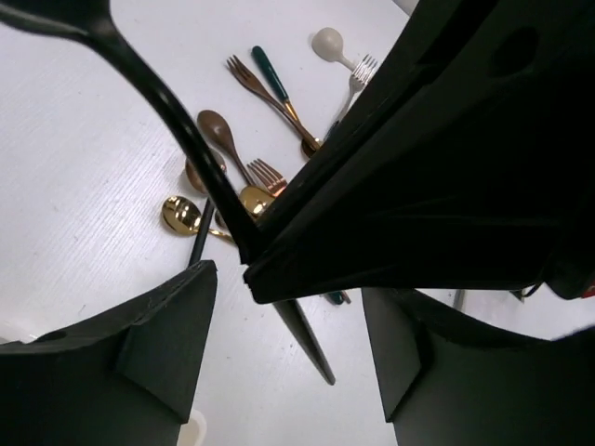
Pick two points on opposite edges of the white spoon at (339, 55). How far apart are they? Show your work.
Actual size ≈ 7.9 cm
Edges: (317, 32), (353, 69)
Size in the image = √((353 − 317)² + (69 − 32)²) = 52 px
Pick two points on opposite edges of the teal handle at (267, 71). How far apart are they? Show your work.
Actual size ≈ 8.4 cm
Edges: (253, 47), (285, 100)
Size in the image = √((285 − 253)² + (100 − 47)²) = 62 px
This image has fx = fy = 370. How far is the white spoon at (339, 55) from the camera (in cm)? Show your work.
Depth = focal length × actual size / size in the image = 370 × 7.9 / 52 = 56.2 cm
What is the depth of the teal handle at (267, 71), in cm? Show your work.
Depth = focal length × actual size / size in the image = 370 × 8.4 / 62 = 50.1 cm
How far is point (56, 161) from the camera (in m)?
0.352
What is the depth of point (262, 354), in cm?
39.8
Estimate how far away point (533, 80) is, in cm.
6.3
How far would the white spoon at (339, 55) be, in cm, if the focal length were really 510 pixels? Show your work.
Depth = focal length × actual size / size in the image = 510 × 7.9 / 52 = 77.5 cm
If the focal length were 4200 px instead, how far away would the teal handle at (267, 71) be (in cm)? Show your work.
Depth = focal length × actual size / size in the image = 4200 × 8.4 / 62 = 569.0 cm
